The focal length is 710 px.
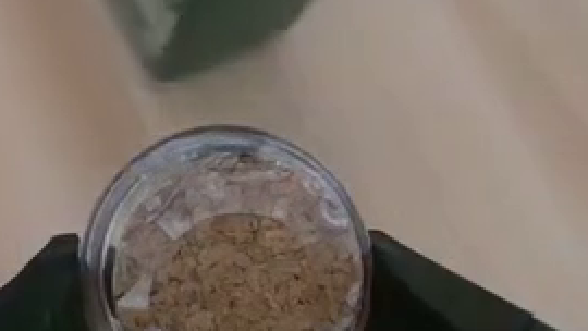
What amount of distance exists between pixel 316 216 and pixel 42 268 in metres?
0.04

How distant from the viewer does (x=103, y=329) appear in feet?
0.28

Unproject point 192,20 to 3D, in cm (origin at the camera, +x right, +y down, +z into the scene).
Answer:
(-2.0, -2.8, 13.6)

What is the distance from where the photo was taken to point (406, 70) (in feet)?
0.66

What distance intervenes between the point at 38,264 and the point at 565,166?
0.526 ft

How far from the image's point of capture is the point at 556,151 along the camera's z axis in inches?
8.23

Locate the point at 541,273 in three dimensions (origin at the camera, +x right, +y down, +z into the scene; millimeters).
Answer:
(63, 28, 202)

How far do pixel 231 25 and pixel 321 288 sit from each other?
0.08 metres

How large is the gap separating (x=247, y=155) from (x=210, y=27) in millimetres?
58

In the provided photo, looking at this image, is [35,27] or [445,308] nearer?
[445,308]

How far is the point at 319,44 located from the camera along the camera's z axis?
0.20m

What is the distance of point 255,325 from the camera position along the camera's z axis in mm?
87

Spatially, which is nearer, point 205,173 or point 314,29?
point 205,173

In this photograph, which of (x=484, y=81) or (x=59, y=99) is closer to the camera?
(x=484, y=81)

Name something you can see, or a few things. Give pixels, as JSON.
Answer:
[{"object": "small clear-tan jar", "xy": [225, 275]}]

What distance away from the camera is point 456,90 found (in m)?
0.20

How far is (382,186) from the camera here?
0.19 meters

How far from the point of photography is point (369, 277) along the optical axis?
97 mm
